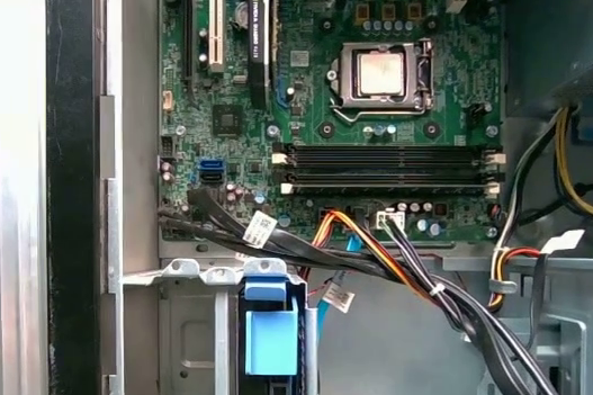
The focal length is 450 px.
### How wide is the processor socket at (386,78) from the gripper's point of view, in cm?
Maybe 4.8 cm.

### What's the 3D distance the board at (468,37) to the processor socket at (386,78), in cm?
6.8 cm or so.

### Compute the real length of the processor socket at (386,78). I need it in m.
I'd guess 0.074 m.

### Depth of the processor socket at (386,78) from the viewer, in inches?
Around 12.3 in.

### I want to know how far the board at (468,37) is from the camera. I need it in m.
Around 0.316 m.

